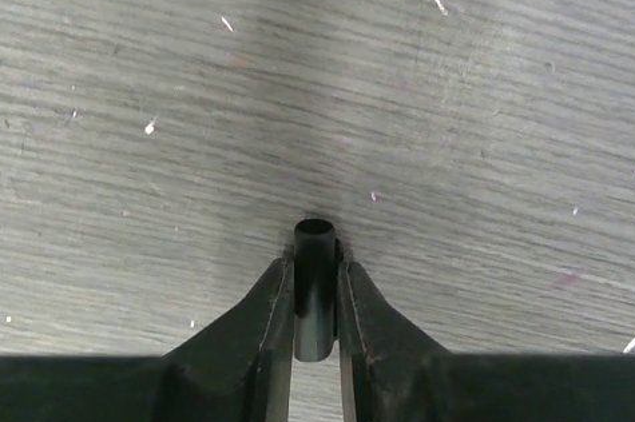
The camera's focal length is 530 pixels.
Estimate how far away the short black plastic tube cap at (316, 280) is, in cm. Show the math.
True size ≈ 4.1 cm
Endpoints: (316, 219), (316, 361)
Size in the image = 361 − 219 = 142 px
Distance = focal length × true size ÷ size in the image = 530 × 4.1 ÷ 142 = 15.3 cm
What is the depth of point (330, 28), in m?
0.124
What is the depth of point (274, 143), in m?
0.136
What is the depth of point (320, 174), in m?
0.139
